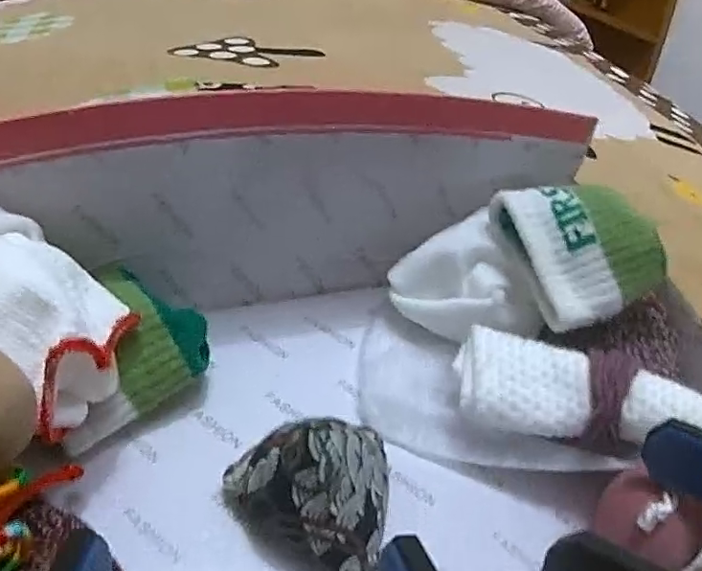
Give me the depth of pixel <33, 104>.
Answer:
Approximately 365mm
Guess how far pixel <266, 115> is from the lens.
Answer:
Approximately 183mm
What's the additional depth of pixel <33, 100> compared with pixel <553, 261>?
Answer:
Approximately 178mm
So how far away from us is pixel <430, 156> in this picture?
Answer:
Approximately 212mm
